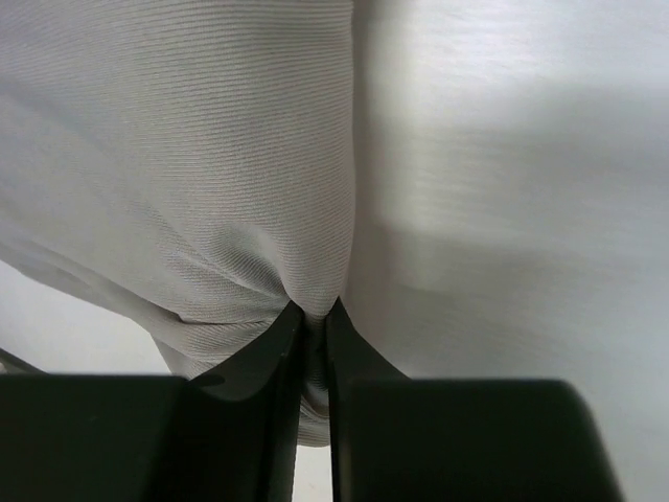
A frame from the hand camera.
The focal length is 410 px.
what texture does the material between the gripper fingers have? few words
Fine parallel ribbing

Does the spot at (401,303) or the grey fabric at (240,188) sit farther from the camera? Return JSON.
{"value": "spot at (401,303)"}

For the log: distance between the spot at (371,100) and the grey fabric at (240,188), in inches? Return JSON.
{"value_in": 2.0}

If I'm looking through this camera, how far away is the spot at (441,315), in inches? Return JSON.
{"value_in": 6.2}

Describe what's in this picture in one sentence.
A dark two-fingered gripper is pinching a piece of light grey ribbed fabric above a pale, blurry surface.

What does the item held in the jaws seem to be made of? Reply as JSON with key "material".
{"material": "fabric"}

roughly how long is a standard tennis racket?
A standard adult tennis racket is about 27 inches (68.5 cm) long.

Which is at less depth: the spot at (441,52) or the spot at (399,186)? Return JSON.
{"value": "spot at (441,52)"}

